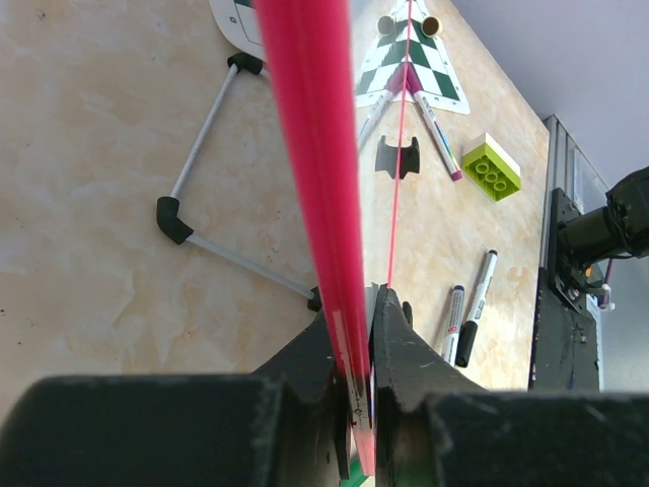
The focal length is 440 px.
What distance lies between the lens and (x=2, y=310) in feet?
0.598

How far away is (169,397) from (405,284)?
30.9 cm

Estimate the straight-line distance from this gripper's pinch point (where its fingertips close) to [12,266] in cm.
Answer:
14.6

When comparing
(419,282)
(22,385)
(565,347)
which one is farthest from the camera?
(565,347)

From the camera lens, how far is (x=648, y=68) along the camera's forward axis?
643 millimetres

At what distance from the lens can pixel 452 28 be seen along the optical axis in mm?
598

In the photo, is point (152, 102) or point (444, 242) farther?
point (444, 242)

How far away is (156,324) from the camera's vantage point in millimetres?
214

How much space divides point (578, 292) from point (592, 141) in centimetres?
38.9

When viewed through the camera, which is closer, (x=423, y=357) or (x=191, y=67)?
(x=423, y=357)

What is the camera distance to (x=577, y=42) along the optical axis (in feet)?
2.164

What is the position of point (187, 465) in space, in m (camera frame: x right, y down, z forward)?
(-0.009, 0.015, 0.031)

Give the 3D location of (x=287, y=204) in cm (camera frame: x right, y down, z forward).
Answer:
(-2.4, -2.6, 29.0)

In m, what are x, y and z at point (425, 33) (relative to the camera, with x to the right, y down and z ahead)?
(0.125, -0.258, 0.528)

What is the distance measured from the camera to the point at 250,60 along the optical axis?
313mm

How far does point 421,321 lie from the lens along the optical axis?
330mm

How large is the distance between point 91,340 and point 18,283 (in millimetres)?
36

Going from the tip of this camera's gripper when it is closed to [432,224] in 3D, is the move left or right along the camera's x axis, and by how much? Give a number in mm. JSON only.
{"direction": "right", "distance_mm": 85}

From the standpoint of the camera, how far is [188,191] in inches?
9.89

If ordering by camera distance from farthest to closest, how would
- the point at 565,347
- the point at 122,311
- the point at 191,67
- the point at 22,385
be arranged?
the point at 565,347
the point at 191,67
the point at 122,311
the point at 22,385

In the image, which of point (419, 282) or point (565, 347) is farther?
point (565, 347)

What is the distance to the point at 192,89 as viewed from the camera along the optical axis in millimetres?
280

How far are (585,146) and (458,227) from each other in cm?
52.1

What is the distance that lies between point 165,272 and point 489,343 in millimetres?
277

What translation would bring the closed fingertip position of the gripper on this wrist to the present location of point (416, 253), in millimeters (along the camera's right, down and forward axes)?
(64, -11, 209)

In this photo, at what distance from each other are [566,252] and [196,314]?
466 millimetres

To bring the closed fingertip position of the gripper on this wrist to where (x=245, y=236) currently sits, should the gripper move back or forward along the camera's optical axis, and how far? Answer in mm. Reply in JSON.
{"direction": "forward", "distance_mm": 114}
